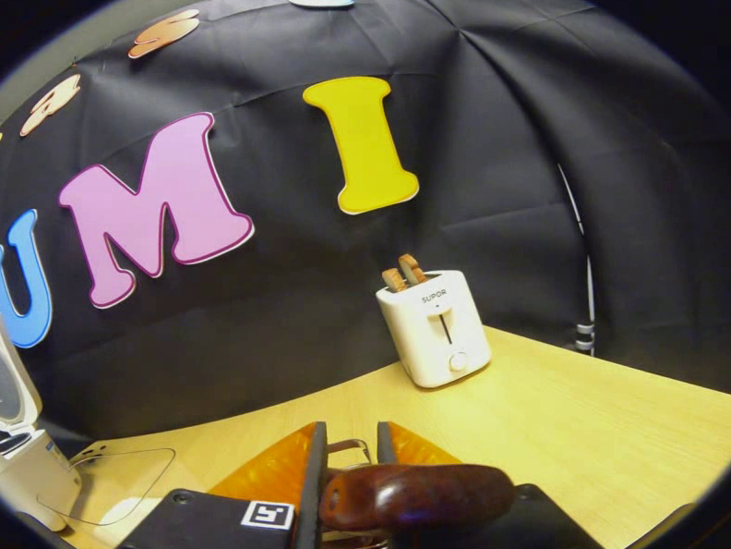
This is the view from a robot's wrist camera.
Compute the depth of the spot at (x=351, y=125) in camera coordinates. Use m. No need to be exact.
0.48 m

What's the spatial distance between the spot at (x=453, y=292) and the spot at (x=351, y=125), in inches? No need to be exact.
15 in

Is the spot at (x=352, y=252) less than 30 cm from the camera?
No

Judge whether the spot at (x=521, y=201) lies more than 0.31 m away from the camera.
Yes

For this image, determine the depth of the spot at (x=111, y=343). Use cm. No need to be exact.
41 cm

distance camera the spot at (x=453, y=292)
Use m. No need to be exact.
0.39 m

